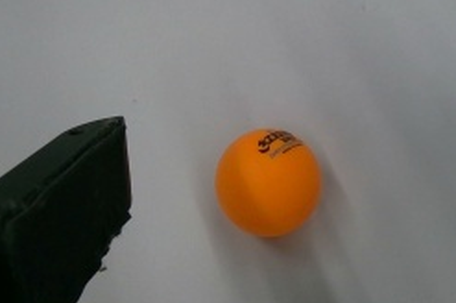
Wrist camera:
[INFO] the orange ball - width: 3.7 centimeters
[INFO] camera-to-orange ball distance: 13.7 centimeters
